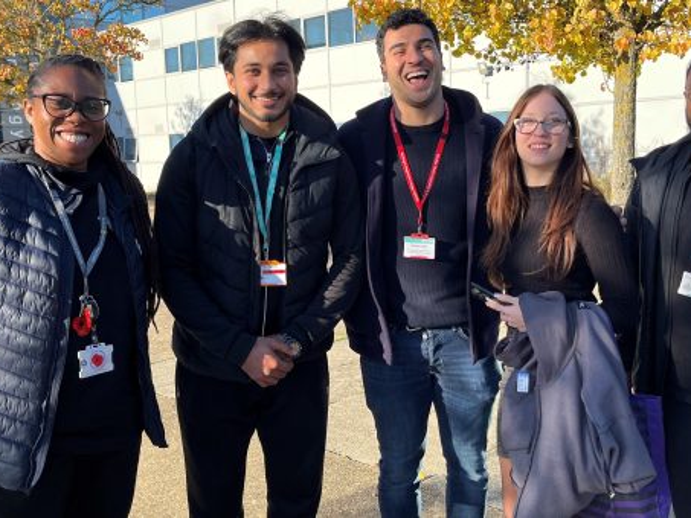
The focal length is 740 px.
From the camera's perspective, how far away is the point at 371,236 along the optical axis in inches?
125

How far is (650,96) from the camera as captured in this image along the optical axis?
60.4ft

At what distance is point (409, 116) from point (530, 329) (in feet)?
3.71

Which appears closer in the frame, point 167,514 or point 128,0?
point 167,514

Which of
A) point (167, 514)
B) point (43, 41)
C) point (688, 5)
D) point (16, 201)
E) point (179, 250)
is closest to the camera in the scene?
point (16, 201)

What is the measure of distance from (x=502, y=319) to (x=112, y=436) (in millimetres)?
1505

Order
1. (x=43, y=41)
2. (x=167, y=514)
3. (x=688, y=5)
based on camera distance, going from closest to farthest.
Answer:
(x=167, y=514)
(x=688, y=5)
(x=43, y=41)

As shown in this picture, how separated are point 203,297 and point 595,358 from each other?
1549 millimetres

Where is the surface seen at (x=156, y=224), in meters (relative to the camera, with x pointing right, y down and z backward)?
(-0.77, -0.14, -3.11)

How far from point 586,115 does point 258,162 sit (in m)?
18.7

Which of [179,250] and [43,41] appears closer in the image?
[179,250]

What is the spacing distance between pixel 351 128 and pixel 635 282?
55.1 inches

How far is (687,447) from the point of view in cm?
286

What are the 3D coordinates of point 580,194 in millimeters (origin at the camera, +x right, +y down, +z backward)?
(905, -250, -2789)

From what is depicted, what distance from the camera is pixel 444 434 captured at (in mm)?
3265

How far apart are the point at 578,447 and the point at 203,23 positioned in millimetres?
32336

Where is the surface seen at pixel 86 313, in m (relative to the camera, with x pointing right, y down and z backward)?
(-0.88, 0.18, -2.60)

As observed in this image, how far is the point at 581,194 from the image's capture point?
2.80 m

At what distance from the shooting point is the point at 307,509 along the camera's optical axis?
3.27m

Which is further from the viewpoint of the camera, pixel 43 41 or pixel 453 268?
pixel 43 41

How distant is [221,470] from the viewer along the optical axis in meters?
3.19

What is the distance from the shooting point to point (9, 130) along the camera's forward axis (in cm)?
3416

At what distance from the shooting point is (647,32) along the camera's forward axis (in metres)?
7.63
